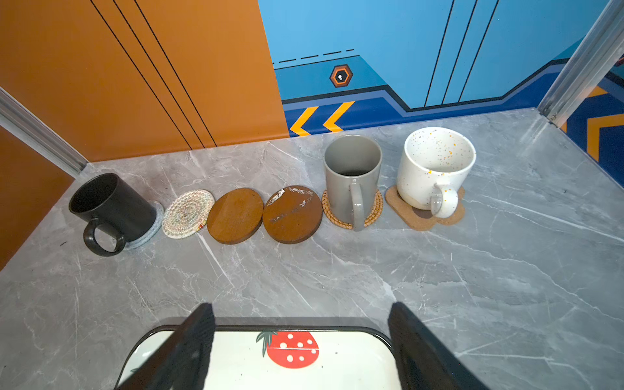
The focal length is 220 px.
**Question:** The speckled off-white mug at pixel column 438, row 157 within 20 cm of the fingers' ends?
A. Yes
B. No
**Answer:** B

**Question:** State the lateral offset of the black cup with respect to the gripper tips.
A. right: 32 cm
B. left: 32 cm
**Answer:** B

**Question:** If the gripper moves 20 cm in the direction it points, is it still short of the black cup, or not?
A. No
B. Yes
**Answer:** B

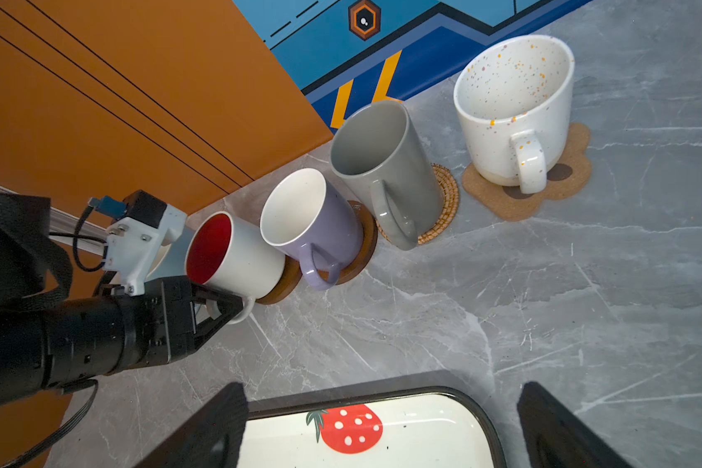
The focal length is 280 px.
**Question:** The speckled mug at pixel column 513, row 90 within 70 cm of the fingers' ends?
A. No
B. Yes
**Answer:** B

**Question:** State the lateral offset of the tan woven coaster at pixel column 449, row 188 with respect to the gripper tips.
A. left: 8 cm
B. right: 8 cm
**Answer:** B

**Question:** If the gripper moves 60 cm in the direction it points, is it still short of the tan woven coaster at pixel column 449, row 188, or not?
A. Yes
B. No
**Answer:** B

